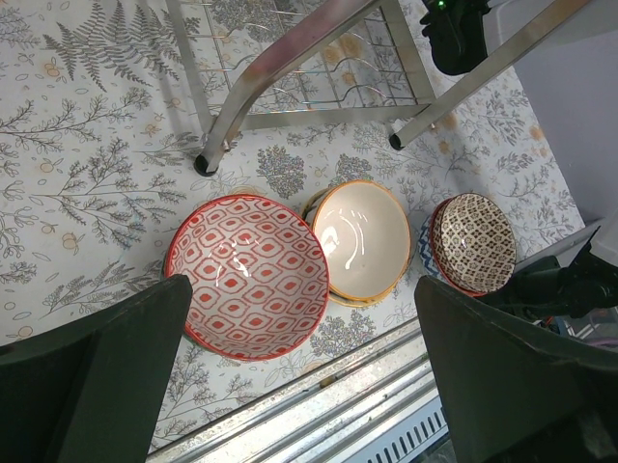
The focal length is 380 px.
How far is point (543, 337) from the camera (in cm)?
8.7
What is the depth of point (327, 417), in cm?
36.9
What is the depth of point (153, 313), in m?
0.115
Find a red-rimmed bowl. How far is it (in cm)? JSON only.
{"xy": [252, 259], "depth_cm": 31.4}
